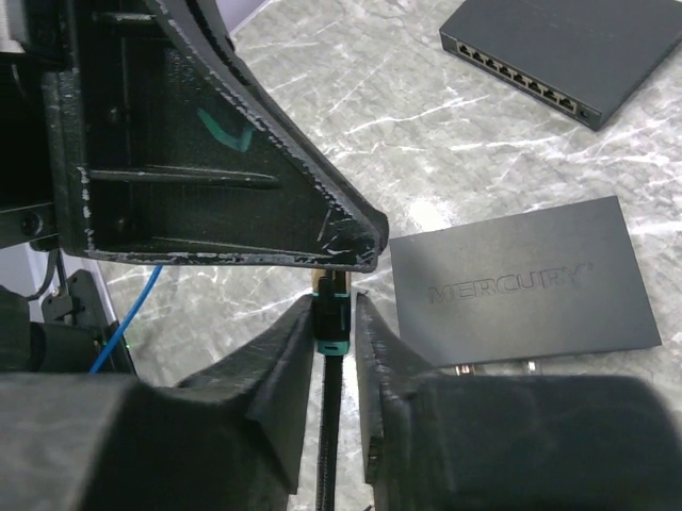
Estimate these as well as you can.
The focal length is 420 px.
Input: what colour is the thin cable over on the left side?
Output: Blue.
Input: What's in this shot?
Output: A dark gripper holds a black cable by its connector end above a grey marble-patterned surface, with two dark, flat network-style boxes lying nearby.
Input: Is the switch located at (x=522, y=281) farther from the camera than the point located at (x=331, y=320)? (Y/N)
Output: Y
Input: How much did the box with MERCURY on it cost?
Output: Can't tell from the photo.
